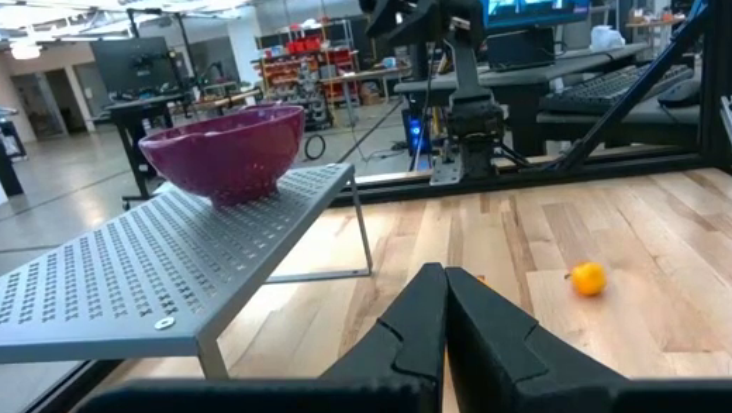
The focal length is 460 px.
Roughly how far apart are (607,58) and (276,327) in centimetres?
91.6

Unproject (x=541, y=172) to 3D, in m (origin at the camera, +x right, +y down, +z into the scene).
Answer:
(0.276, -0.053, 0.697)

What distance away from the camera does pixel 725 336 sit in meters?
0.334

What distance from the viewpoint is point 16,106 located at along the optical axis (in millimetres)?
4770

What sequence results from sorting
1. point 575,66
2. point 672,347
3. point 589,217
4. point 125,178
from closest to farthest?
1. point 672,347
2. point 589,217
3. point 575,66
4. point 125,178

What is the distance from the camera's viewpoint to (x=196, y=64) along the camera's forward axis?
14.633 feet

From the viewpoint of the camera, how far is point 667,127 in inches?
27.86

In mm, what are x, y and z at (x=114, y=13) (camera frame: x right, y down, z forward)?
(-2344, -1808, 4429)

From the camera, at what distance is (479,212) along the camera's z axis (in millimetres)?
636

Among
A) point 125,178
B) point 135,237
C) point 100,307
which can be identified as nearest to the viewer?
point 100,307

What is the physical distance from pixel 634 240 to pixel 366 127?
12.176 ft

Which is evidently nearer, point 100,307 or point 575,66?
point 100,307

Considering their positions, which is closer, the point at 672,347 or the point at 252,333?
the point at 672,347

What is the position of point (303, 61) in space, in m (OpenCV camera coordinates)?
(-0.587, -1.379, 4.390)

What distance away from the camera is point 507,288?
0.455 metres

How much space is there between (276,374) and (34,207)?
4335mm

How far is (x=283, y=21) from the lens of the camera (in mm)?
4434

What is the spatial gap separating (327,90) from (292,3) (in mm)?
877

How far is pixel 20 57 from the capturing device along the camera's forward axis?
462.3 centimetres

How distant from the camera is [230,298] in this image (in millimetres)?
263

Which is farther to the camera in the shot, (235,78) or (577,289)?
(235,78)

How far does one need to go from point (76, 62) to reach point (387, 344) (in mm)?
5605

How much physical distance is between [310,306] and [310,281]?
58mm
